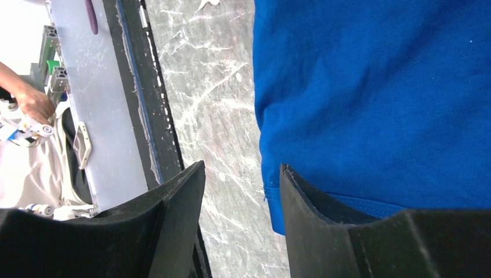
What's the left-right separation from the fingertips to the blue fabric at (372, 68)?
right 7.2 centimetres
How much does the wrist need to advance for the fingertips to be even with the blue fabric at (372, 68)?
3.4 centimetres
